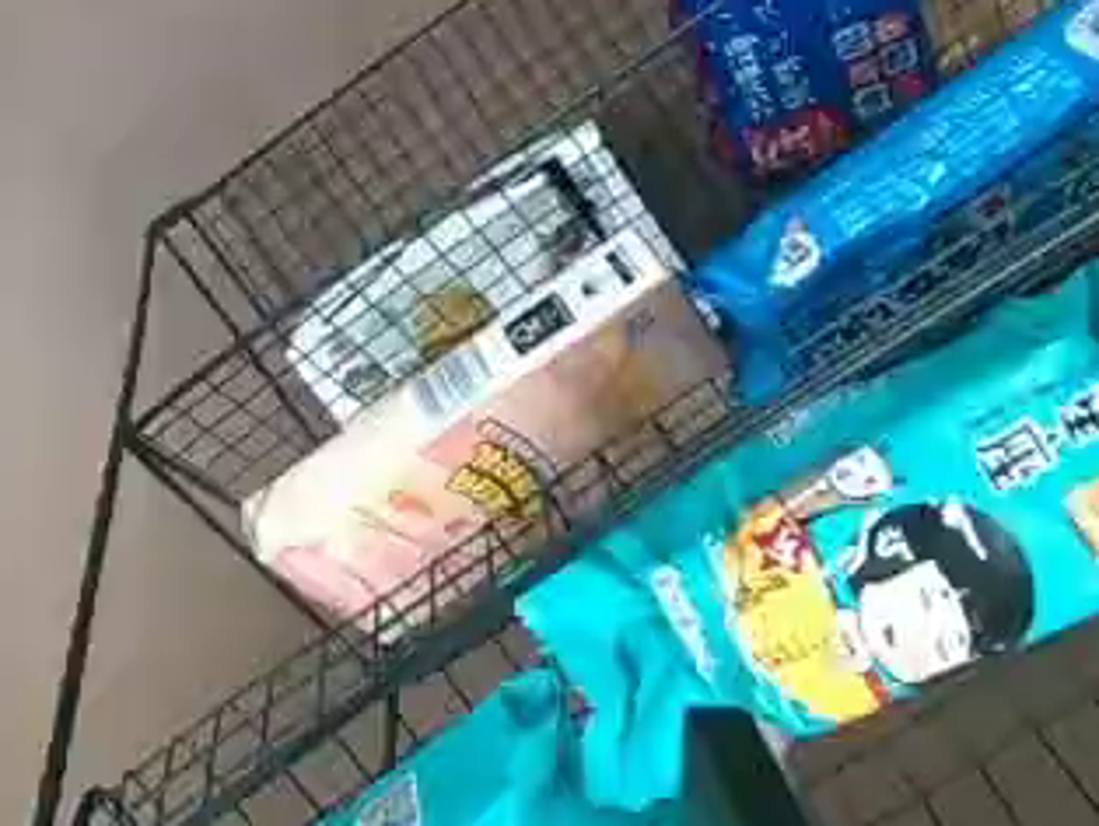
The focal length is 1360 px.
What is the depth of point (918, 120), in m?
0.400
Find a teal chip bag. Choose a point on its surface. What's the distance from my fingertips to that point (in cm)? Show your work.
Where the fingertips would meet: at (290, 719), depth ≈ 15.6 cm
Teal chip bag: at (971, 502), depth ≈ 22.5 cm
Forward = object depth - fingertip depth = 22.5 - 15.6 = 6.9 cm
Right of the fingertips ≈ 10.9 cm
Down from the fingertips ≈ -1.2 cm
Straight-line distance = √(forward² + right² + down²) = √(6.9² + 10.9² + (-1.2)²) = 13.0 cm
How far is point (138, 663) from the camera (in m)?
0.650
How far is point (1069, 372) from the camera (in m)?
0.223
